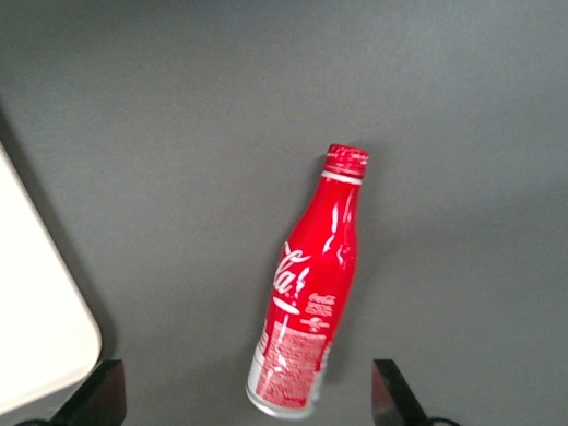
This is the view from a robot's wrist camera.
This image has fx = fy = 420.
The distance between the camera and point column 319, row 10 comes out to 29.7 cm.
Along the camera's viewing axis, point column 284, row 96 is 30.3 cm out.
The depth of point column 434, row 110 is 30.6 cm.
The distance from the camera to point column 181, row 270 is 31.7 cm.
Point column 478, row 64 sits 30.3 cm from the camera.
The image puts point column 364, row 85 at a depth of 30.3 cm.
